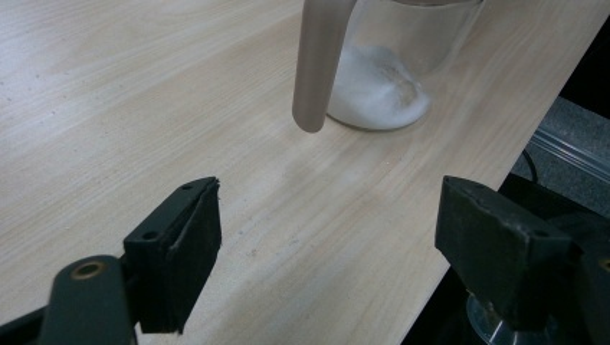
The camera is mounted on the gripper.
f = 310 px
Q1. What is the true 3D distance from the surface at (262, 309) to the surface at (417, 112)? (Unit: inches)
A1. About 5.5in.

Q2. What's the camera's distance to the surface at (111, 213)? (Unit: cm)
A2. 13.9cm or so.

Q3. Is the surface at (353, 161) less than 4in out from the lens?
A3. No

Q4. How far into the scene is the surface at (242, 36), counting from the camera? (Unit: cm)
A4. It's roughly 22.5cm from the lens.

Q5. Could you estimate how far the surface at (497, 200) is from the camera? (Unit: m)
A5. It's 0.080m away.

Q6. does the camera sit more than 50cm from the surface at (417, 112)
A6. No

